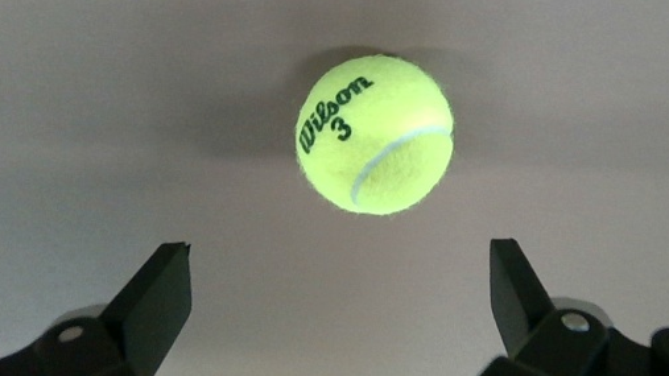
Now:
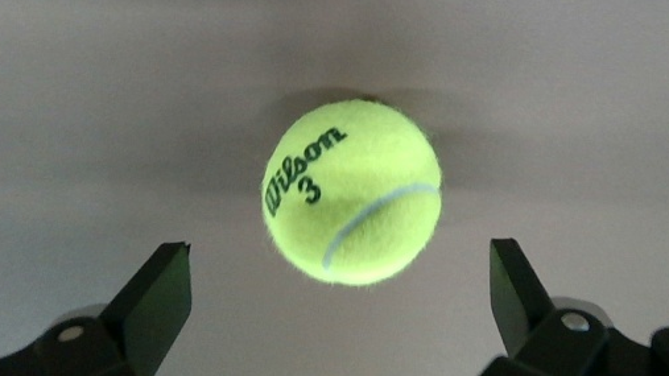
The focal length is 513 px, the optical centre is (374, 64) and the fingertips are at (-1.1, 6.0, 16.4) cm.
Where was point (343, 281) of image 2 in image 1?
[368, 211]
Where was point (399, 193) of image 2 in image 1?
[418, 133]
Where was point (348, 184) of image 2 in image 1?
[375, 124]
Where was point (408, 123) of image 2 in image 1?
[425, 75]
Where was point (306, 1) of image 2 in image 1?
out of view
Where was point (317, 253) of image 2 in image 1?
[346, 184]
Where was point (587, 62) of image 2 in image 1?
[585, 26]
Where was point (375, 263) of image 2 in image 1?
[397, 193]
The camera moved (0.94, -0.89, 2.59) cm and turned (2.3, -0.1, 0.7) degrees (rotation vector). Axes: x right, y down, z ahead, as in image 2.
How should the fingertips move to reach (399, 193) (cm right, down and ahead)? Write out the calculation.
Match in image 1: (418, 133)
Lens distortion: small
Corrected for the turn = (418, 133) rotated by (-2.3, 0.1, -0.7) degrees = (420, 154)
Disparity in y = 154 - 193 = -39 px
Pixels from centre = 154 - 64 = 90 px
Depth = (focal length · move down - pixels from centre · move ahead) / disparity = (513 · (-0.89) - 90 · 2.59) / (-39) = (-456.57 - 233.1) / (-39) = -689.67 / (-39) = 17.7 cm
Right of the camera = (x - centre x) · depth / focal length = (399 - 374) · 17.7 / 513 = 0.9 cm
Down from the camera = (y - centre y) · depth / focal length = (193 - 64) · 17.7 / 513 = 4.5 cm
Offset = (right, down, depth) - fingertips = (0.9, 4.5, 17.7) - (-1.1, 6.0, 16.4) = (2.0, -1.5, 1.3) cm
Between the fingers? maybe
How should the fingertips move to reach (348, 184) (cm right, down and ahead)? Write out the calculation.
Match in image 1: (375, 124)
Lens distortion: small
Corrected for the turn = (375, 124) rotated by (-2.3, 0.1, -0.7) degrees = (377, 145)
Disparity in y = 145 - 184 = -39 px
Pixels from centre = 145 - 64 = 81 px
Depth = (focal length · move down - pixels from centre · move ahead) / disparity = (513 · (-0.89) - 81 · 2.59) / (-39) = (-456.57 - 209.79) / (-39) = -666.36 / (-39) = 17.1 cm
Right of the camera = (x - centre x) · depth / focal length = (348 - 374) · 17.1 / 513 = -0.9 cm
Down from the camera = (y - centre y) · depth / focal length = (184 - 64) · 17.1 / 513 = 4.0 cm
Offset = (right, down, depth) - fingertips = (-0.9, 4.0, 17.1) - (-1.1, 6.0, 16.4) = (0.2, -2.0, 0.7) cm
Between the fingers? no
